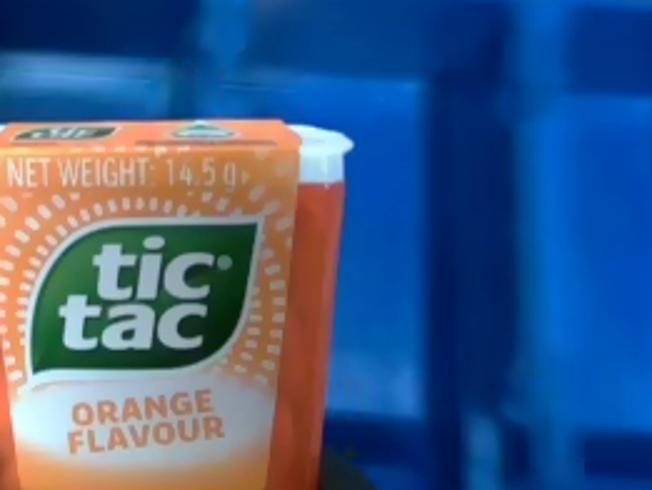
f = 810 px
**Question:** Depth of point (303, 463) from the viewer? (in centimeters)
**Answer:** The camera is 8 centimeters from point (303, 463).

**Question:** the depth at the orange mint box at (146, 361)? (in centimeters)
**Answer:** Its depth is about 7 centimeters.

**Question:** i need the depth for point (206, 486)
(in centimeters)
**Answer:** It's roughly 8 centimeters from the lens.

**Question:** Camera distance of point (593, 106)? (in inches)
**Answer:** That's 14 inches.

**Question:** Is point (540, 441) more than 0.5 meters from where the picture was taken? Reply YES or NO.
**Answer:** NO

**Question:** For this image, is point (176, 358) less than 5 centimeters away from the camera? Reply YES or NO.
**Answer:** NO

